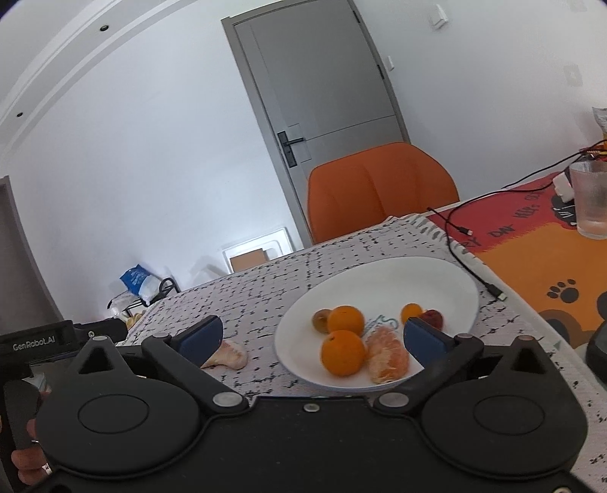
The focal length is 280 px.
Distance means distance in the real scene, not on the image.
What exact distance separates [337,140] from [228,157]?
27.30 inches

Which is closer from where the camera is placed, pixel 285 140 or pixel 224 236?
pixel 285 140

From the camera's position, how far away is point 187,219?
1.814 metres

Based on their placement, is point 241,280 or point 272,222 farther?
point 272,222

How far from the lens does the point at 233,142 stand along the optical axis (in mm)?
1664

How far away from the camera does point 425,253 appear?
405 mm

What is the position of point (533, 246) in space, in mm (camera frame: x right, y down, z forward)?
(315, -7, 312)

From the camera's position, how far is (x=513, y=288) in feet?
0.851

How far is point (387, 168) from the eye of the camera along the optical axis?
85.6 cm

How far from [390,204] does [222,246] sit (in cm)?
133.7

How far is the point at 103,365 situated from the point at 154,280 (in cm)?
209.4

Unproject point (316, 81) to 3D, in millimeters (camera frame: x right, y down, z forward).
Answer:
(32, -1059, 1549)

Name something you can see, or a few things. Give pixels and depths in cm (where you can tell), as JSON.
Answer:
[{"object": "black cable", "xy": [491, 289]}, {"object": "peeled citrus segment", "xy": [387, 354], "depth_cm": 21.5}, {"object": "plastic cup", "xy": [592, 204]}, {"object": "orange-red mat", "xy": [531, 257], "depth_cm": 29.1}]

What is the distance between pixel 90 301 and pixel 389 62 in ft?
9.921

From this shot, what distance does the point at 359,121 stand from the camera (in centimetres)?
163.7

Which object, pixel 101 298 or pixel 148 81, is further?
pixel 101 298

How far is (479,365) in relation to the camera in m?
0.073

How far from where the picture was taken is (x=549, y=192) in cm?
43.4
